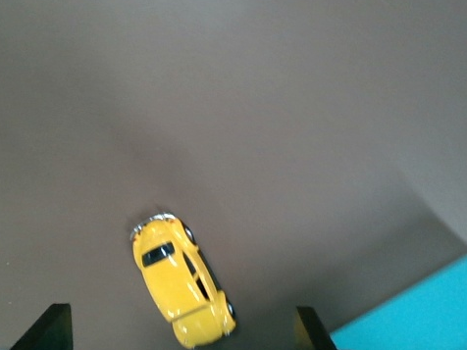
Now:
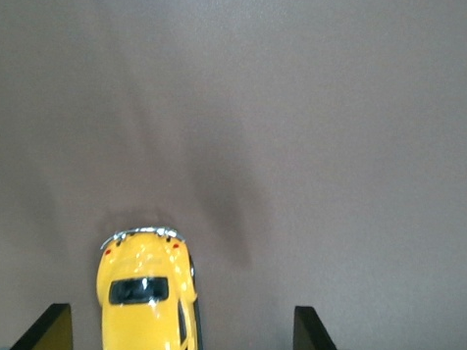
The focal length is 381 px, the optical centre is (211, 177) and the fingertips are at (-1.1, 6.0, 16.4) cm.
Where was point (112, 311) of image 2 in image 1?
[147, 271]
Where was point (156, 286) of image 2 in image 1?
[168, 248]
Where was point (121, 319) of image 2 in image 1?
[153, 274]
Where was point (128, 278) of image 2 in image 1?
[150, 250]
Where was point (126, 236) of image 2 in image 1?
[142, 227]
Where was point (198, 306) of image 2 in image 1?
[201, 251]
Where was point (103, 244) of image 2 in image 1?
[130, 236]
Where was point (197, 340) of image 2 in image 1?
[208, 271]
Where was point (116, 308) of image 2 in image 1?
[148, 268]
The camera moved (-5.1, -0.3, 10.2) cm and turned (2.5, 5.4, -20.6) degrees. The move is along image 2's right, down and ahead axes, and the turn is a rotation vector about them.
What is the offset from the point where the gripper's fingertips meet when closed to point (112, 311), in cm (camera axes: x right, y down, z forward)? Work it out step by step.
Match in image 1: (147, 271)
Lens distortion: small
With the camera's turn undone = (147, 271) rotated by (-2.5, -5.4, 20.6) degrees = (76, 255)
Parallax in y = 255 - 311 = -56 px
Pixels from centre = 255 - 177 = 78 px
Depth = (focal length * move down - pixels from centre * move ahead) / parallax = (381 * (-0.3) - 78 * 10.2) / (-56) = (-114.3 - 795.6) / (-56) = -909.9 / (-56) = 16.2 cm
Right of the camera = (x - centre x) * depth / focal length = (112 - 211) * 16.2 / 381 = -4.2 cm
Down from the camera = (y - centre y) * depth / focal length = (311 - 177) * 16.2 / 381 = 5.7 cm
From the fingertips = (right, down, depth) - fingertips = (-4.2, 5.7, 16.2) - (-1.1, 6.0, 16.4) = (-3.1, -0.3, -0.2) cm
Would the fingertips close on that exact spot? maybe
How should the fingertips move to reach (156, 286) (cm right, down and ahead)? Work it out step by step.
Match in image 1: (168, 248)
Lens distortion: small
With the camera's turn undone = (168, 248) rotated by (-2.5, -5.4, 20.6) degrees = (105, 240)
Parallax in x = 105 - 156 = -51 px
Pixels from centre = 105 - 211 = -106 px
Depth = (focal length * move right - pixels from centre * move ahead) / parallax = (381 * (-5.1) - (-106) * 10.2) / (-51) = (-1943.1 - (-1081.2)) / (-51) = -861.9 / (-51) = 16.9 cm
Right of the camera = (x - centre x) * depth / focal length = (156 - 211) * 16.9 / 381 = -2.4 cm
Down from the camera = (y - centre y) * depth / focal length = (286 - 177) * 16.9 / 381 = 4.8 cm
From the fingertips = (right, down, depth) - fingertips = (-2.4, 4.8, 16.9) - (-1.1, 6.0, 16.4) = (-1.3, -1.2, 0.5) cm
Would the fingertips close on that exact spot? maybe
